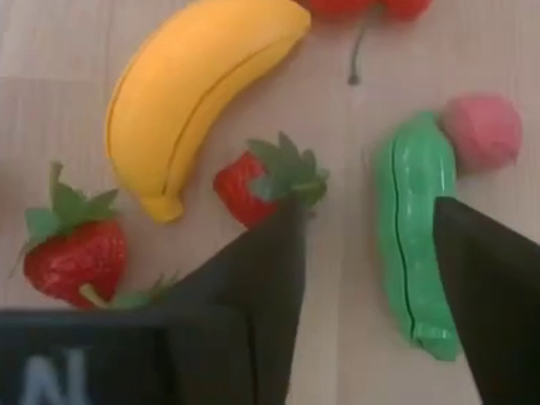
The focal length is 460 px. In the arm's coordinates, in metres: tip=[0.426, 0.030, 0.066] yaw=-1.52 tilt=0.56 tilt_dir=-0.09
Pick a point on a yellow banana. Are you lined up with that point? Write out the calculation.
Yellow banana: pixel (200, 88)
Going straight down, the gripper lands at: (328, 232)
Error right in the image ≈ -0.048 m
Error up in the image ≈ 0.048 m
Image right, in the arm's axes = (cos(yaw), sin(yaw)) = (cos(-1.52), sin(-1.52)) = (0.051, -0.999)
Image up, in the arm's axes = (-sin(yaw), cos(yaw)) = (0.999, 0.051)
Move = error right · image right + error up · image up = -0.048 · (0.051, -0.999) + 0.048 · (0.999, 0.051) = (0.046, 0.050) m
Goal = tip + move = (0.426, 0.030) + (0.046, 0.050) = (0.472, 0.080) m
Distance to move = √(0.046² + 0.050²) = 0.068 m
Lined up (within 0.02 m)? 0.068 ≥ 0.02, so no
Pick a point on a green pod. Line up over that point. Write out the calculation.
Green pod: pixel (412, 236)
Going straight down, the gripper lands at: (328, 232)
Error right in the image ≈ 0.028 m
Error up in the image ≈ -0.002 m
Image right, in the arm's axes = (cos(yaw), sin(yaw)) = (cos(-1.52), sin(-1.52)) = (0.051, -0.999)
Image up, in the arm's axes = (-sin(yaw), cos(yaw)) = (0.999, 0.051)
Move = error right · image right + error up · image up = 0.028 · (0.051, -0.999) + (-0.002) · (0.999, 0.051) = (-0.001, -0.028) m
Goal = tip + move = (0.426, 0.030) + (-0.001, -0.028) = (0.425, 0.002) m
Distance to move = √((-0.001)² + (-0.028)²) = 0.028 m
Already lined up (within 0.02 m)? 0.028 ≥ 0.02, so no
